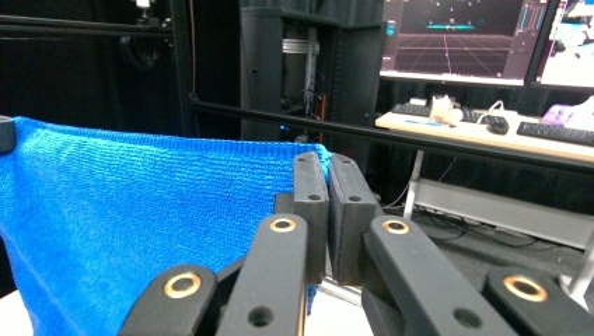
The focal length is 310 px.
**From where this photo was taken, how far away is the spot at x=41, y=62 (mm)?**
993 mm from the camera.

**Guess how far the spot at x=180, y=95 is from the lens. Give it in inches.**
The camera is 54.2 in from the spot at x=180, y=95.

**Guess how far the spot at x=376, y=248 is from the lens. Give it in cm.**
Approximately 6.9 cm.

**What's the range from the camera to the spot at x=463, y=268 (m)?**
1.497 m from the camera.

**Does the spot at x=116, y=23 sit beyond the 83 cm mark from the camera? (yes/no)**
Yes

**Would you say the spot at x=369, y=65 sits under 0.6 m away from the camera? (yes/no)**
No

